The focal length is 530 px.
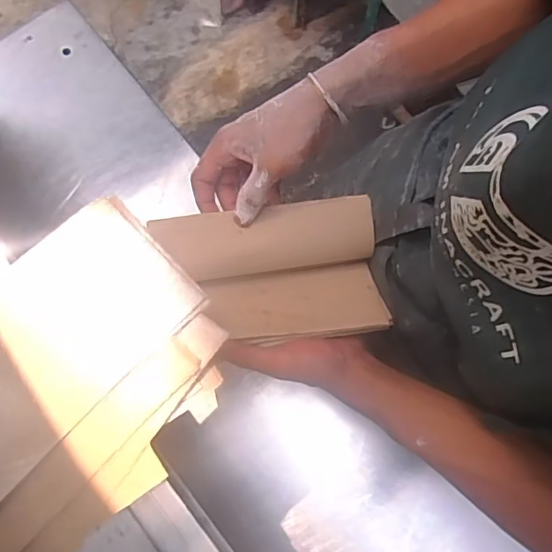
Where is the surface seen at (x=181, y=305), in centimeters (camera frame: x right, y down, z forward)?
(-5.3, 1.6, 29.2)

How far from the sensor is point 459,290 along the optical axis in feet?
1.056

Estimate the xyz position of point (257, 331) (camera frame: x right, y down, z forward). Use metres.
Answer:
(-0.015, 0.045, 0.428)

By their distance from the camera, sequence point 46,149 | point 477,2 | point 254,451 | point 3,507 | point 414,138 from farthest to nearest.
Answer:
point 46,149
point 254,451
point 414,138
point 477,2
point 3,507

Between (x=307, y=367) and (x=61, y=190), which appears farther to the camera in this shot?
(x=61, y=190)

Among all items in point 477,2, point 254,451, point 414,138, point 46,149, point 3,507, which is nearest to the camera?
point 3,507

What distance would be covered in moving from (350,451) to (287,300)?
19.8 cm

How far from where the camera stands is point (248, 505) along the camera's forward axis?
52.9 cm

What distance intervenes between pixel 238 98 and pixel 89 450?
4.047 ft

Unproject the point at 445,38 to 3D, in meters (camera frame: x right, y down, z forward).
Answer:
(0.129, -0.180, 0.398)

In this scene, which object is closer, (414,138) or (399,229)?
(399,229)

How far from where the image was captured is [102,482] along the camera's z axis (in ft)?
0.925

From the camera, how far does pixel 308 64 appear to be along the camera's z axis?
1.427 meters

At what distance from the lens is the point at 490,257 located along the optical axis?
0.262 m

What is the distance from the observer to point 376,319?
0.439 metres

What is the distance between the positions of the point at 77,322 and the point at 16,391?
0.163 feet

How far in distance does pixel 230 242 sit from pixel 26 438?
220 mm

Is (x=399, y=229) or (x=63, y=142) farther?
(x=63, y=142)

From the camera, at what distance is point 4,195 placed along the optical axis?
1.889ft

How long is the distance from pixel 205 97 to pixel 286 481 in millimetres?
1103

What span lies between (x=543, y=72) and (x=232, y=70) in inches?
49.71

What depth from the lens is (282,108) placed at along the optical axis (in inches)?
15.77

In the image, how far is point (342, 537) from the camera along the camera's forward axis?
529 mm
